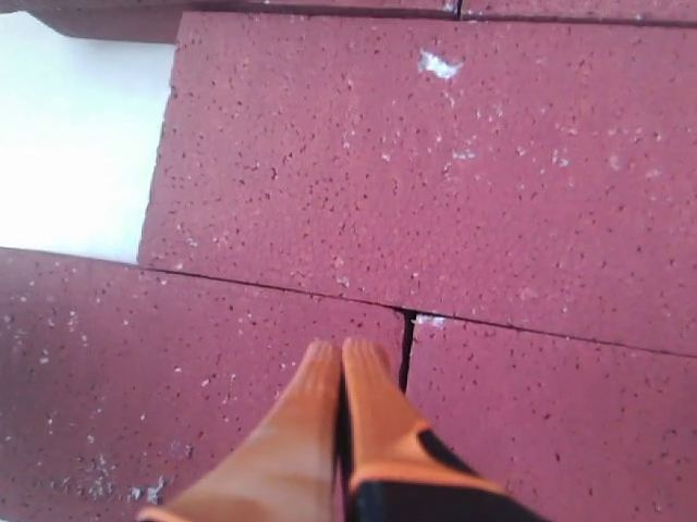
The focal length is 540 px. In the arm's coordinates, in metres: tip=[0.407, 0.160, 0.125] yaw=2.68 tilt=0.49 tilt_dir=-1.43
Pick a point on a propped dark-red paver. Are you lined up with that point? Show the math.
Propped dark-red paver: at (494, 173)
Where the gripper would land: (410, 328)
Offset right in the image: about 0.031 m
Offset up in the image: about 0.063 m
Image right, in the arm's axes = (cos(yaw), sin(yaw)) = (cos(2.68), sin(2.68)) = (-0.895, 0.445)
Image up, in the arm's axes = (-sin(yaw), cos(yaw)) = (-0.445, -0.895)
Move = offset right * image right + offset up * image up = 0.031 * (-0.895, 0.445) + 0.063 * (-0.445, -0.895) = (-0.056, -0.043) m
Goal = tip + move = (0.407, 0.160) + (-0.056, -0.043) = (0.351, 0.117) m
Distance to move = sqrt((-0.056)^2 + (-0.043)^2) = 0.071 m
Lined up (within 0.02 m)? 0.071 >= 0.02, so no
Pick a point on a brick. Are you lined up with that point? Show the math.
Brick: at (138, 374)
Where the gripper would land: (410, 328)
Offset right in the image: about -0.120 m
Offset up in the image: about -0.026 m
Image right, in the arm's axes = (cos(yaw), sin(yaw)) = (cos(2.68), sin(2.68)) = (-0.895, 0.445)
Image up, in the arm's axes = (-sin(yaw), cos(yaw)) = (-0.445, -0.895)
Move = offset right * image right + offset up * image up = -0.120 * (-0.895, 0.445) + (-0.026) * (-0.445, -0.895) = (0.119, -0.030) m
Goal = tip + move = (0.407, 0.160) + (0.119, -0.030) = (0.526, 0.130) m
Distance to move = sqrt(0.119^2 + (-0.030)^2) = 0.123 m
Lined up (within 0.02 m)? 0.123 >= 0.02, so no
